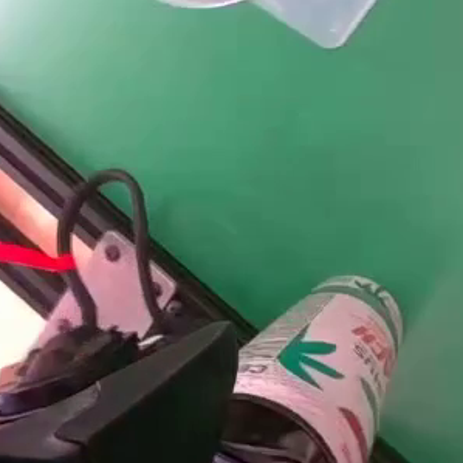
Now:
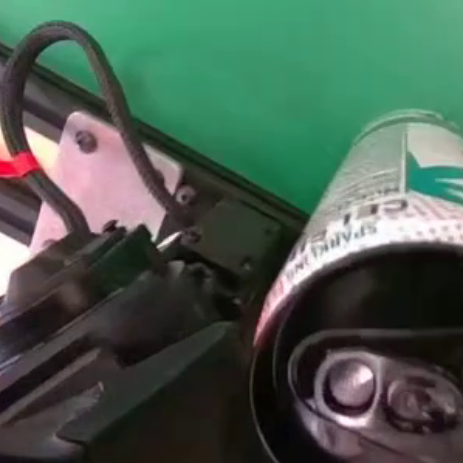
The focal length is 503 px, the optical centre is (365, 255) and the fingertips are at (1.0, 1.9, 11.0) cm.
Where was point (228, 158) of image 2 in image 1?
[217, 283]
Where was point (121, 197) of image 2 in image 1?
[126, 300]
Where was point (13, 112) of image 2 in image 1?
[67, 227]
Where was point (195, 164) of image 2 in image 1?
[188, 284]
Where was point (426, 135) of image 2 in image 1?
[337, 309]
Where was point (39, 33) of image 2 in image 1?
[102, 173]
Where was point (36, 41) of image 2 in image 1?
[98, 178]
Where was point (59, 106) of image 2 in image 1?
[101, 222]
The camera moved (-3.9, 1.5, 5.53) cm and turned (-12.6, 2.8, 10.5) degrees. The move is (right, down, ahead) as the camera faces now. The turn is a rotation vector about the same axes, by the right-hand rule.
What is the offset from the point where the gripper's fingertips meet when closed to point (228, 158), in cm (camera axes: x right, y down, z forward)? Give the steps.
In image 1: (217, 283)
Lens distortion: small
Without the rotation = (217, 283) rotated by (12.6, -2.8, -10.5) degrees = (186, 201)
Disparity in y = 201 − 158 = 43 px
Pixels from centre = 201 − 255 = -54 px
Depth = (focal length × move down − pixels from centre × move ahead) ÷ disparity = (503 × 1.5 − (-54) × 5.53) ÷ 43 = (754.5 − (-298.62)) ÷ 43 = 1053.12 ÷ 43 = 24.5 cm
Right of the camera = (x − centre x) × depth ÷ focal length = (228 − 365) × 24.5 ÷ 503 = -6.7 cm
Down from the camera = (y − centre y) × depth ÷ focal length = (158 − 255) × 24.5 ÷ 503 = -4.7 cm
Offset = (right, down, depth) − fingertips = (-6.7, -4.7, 24.5) − (1.0, 1.9, 11.0) = (-7.7, -6.6, 13.5) cm
Would closing now pinch that exact spot? no
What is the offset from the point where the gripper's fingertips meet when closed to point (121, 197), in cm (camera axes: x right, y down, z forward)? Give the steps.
In image 1: (126, 300)
Lens distortion: small
Without the rotation = (126, 300) rotated by (12.6, -2.8, -10.5) degrees = (99, 235)
Disparity in y = 235 − 197 = 38 px
Pixels from centre = 235 − 255 = -20 px
Depth = (focal length × move down − pixels from centre × move ahead) ÷ disparity = (503 × 1.5 − (-20) × 5.53) ÷ 38 = (754.5 − (-110.6)) ÷ 38 = 865.1 ÷ 38 = 22.8 cm
Right of the camera = (x − centre x) × depth ÷ focal length = (121 − 365) × 22.8 ÷ 503 = -11.1 cm
Down from the camera = (y − centre y) × depth ÷ focal length = (197 − 255) × 22.8 ÷ 503 = -2.6 cm
Offset = (right, down, depth) − fingertips = (-11.1, -2.6, 22.8) − (1.0, 1.9, 11.0) = (-12.1, -4.5, 11.8) cm
Would closing now pinch that exact spot? no
